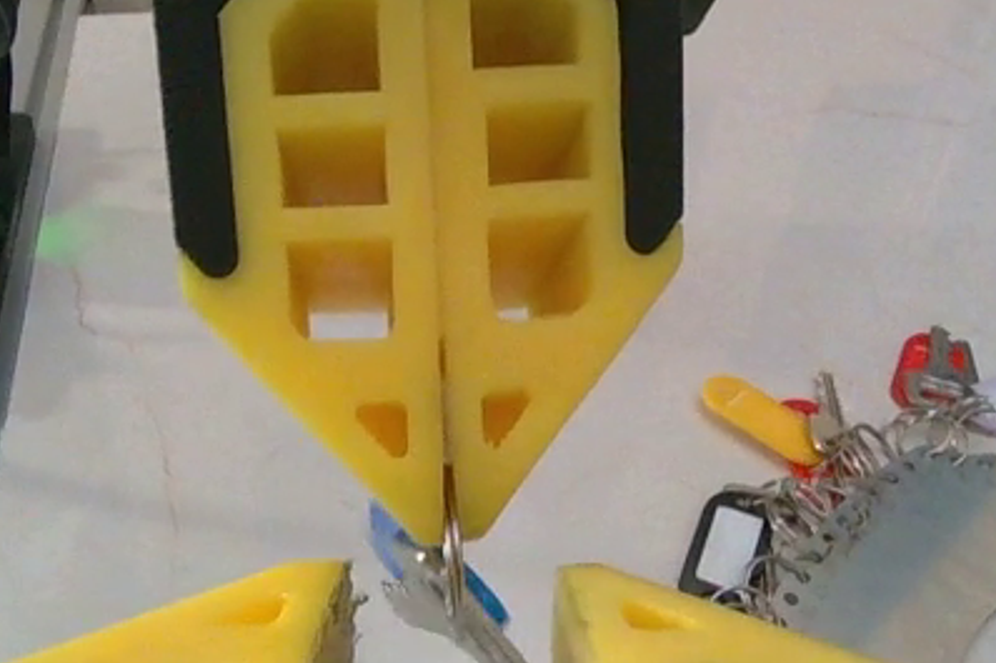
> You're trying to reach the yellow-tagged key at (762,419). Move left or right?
Right.
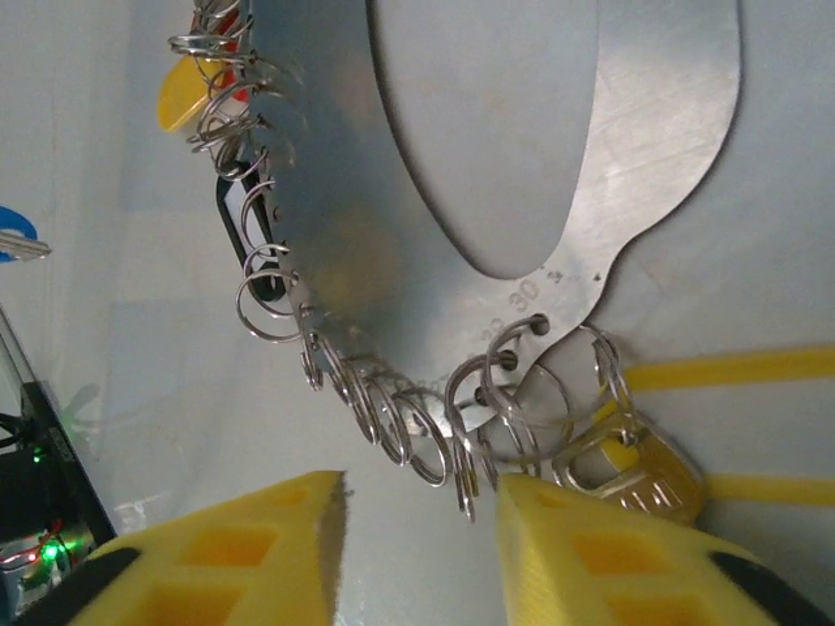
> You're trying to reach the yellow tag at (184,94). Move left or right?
Left.
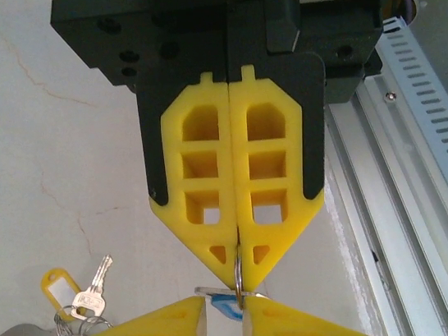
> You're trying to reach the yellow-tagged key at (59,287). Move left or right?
Left.
